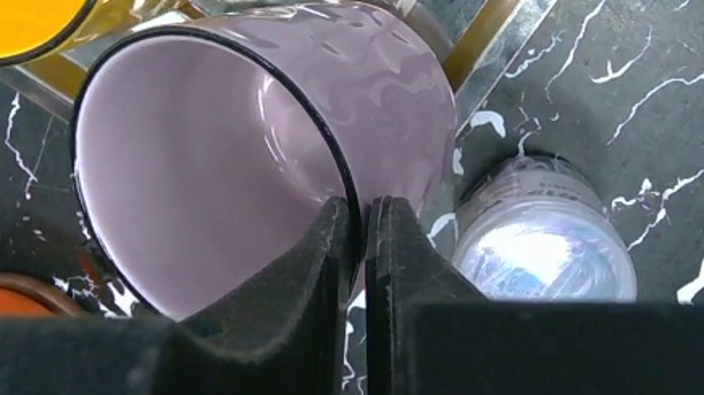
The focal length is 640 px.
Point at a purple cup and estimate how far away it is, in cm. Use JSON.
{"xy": [223, 126], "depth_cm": 21.6}
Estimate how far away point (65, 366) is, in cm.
3.2
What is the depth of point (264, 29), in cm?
15.5
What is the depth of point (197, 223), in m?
0.201
